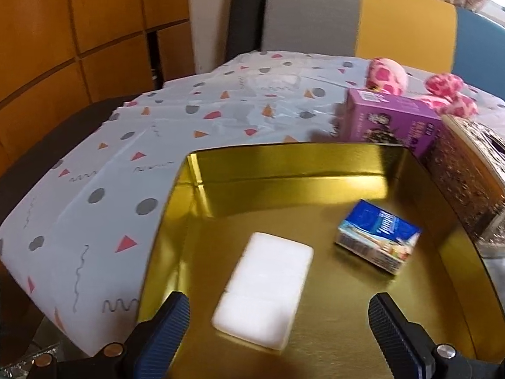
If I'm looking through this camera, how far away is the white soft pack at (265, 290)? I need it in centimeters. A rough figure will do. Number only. 21
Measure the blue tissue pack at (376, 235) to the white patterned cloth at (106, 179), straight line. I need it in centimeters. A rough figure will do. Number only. 39
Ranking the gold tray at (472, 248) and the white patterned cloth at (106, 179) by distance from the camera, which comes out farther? white patterned cloth
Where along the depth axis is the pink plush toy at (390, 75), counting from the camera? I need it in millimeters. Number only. 348
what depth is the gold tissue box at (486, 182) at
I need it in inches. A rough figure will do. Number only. 8
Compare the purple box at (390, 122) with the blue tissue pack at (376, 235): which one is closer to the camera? blue tissue pack
